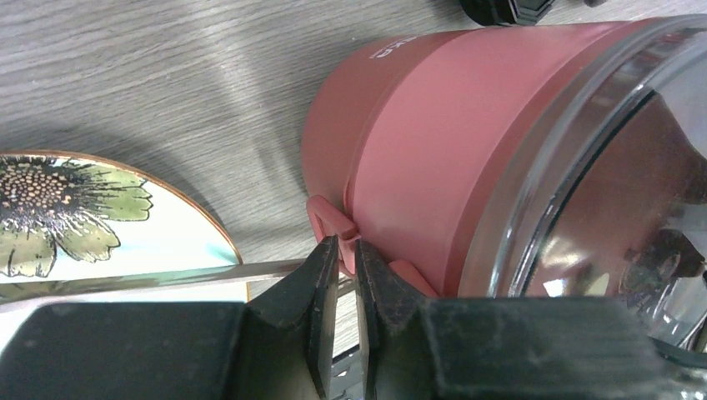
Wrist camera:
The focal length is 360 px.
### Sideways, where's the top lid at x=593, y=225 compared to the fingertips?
Right by 64 mm.

